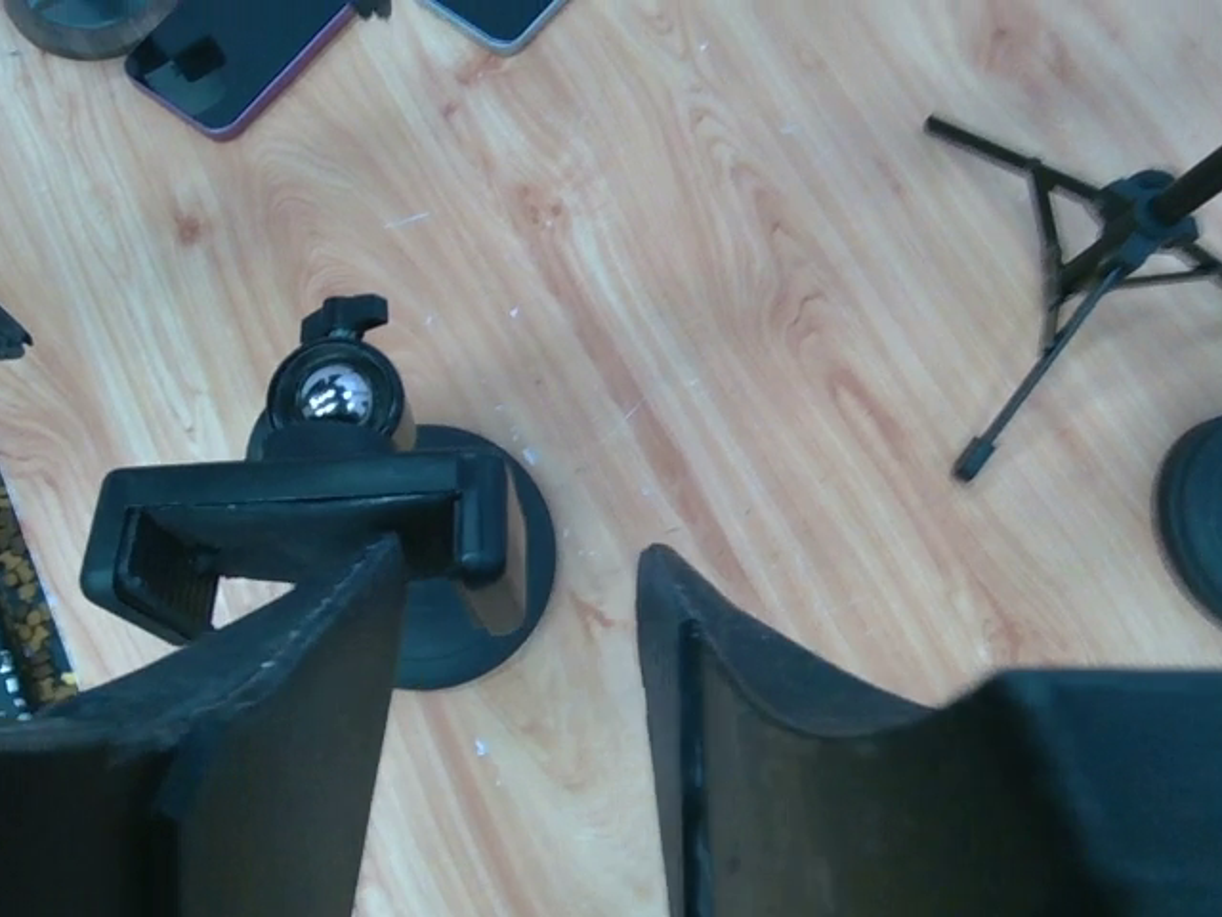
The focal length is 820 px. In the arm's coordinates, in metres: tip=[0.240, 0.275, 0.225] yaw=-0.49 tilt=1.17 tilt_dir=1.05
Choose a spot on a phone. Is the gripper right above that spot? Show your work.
Phone: pixel (226, 58)
Going straight down, the gripper lands at: (516, 553)
Gap right in the picture ≈ -0.146 m
Gap up in the picture ≈ 0.286 m
Picture right, in the arm's axes = (cos(yaw), sin(yaw)) = (cos(-0.49), sin(-0.49)) = (0.882, -0.471)
Picture up, in the arm's axes = (-sin(yaw), cos(yaw)) = (0.471, 0.882)
Move = gap right × picture right + gap up × picture up = -0.146 × (0.882, -0.471) + 0.286 × (0.471, 0.882) = (0.006, 0.321) m
Goal = tip + move = (0.240, 0.275) + (0.006, 0.321) = (0.246, 0.596) m
Distance to move = √(0.006² + 0.321²) = 0.321 m
Lined up (within 0.02 m)? 0.321 ≥ 0.02, so no
